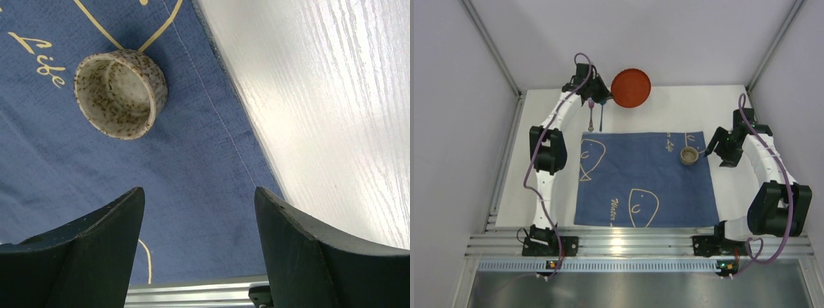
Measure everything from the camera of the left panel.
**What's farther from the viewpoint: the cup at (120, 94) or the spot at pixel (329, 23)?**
cup at (120, 94)

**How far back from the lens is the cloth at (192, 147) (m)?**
0.250

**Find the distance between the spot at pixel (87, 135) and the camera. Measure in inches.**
10.9

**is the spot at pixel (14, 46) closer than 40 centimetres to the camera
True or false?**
true

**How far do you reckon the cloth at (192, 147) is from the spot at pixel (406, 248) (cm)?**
25.0

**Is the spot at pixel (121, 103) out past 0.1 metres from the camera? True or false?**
true

